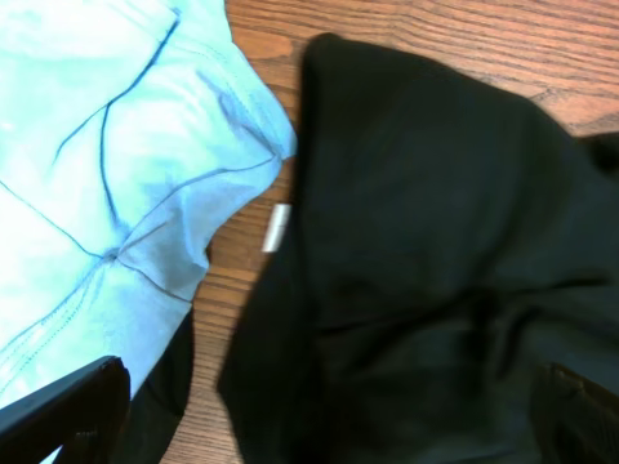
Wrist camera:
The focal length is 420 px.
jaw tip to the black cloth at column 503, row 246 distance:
15 cm.
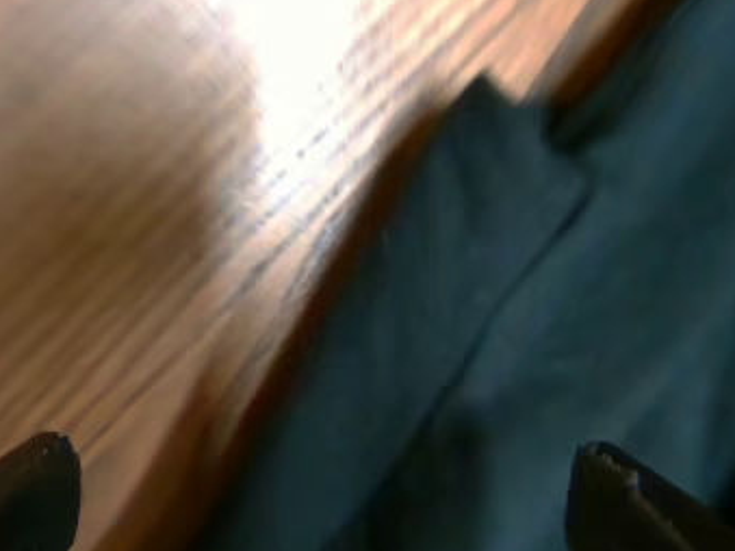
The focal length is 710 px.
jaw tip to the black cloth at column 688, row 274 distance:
11 cm.
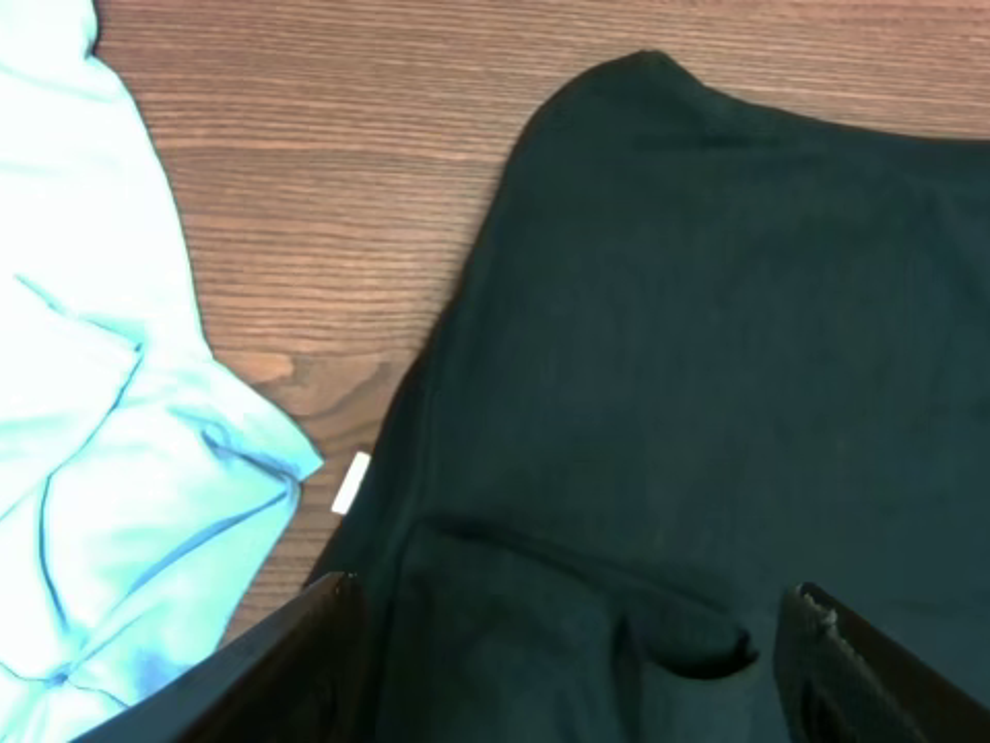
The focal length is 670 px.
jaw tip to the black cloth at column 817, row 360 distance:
23 cm.
